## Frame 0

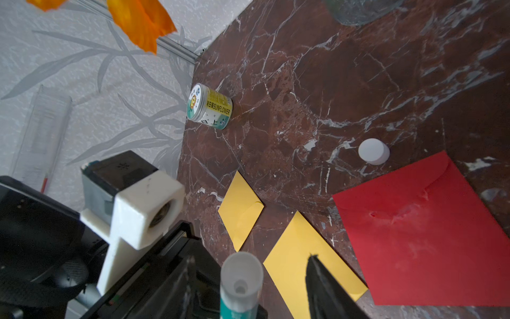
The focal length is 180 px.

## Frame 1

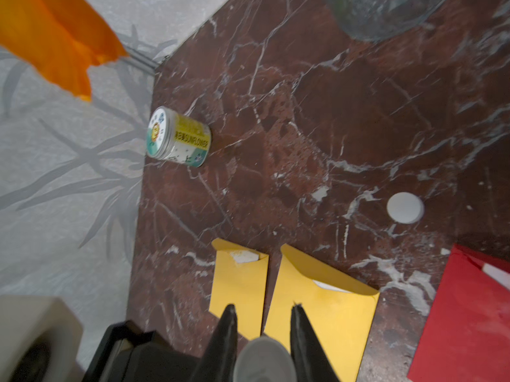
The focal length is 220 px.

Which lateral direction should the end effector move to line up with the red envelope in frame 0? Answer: right
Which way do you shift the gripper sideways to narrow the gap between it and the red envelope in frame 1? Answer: right
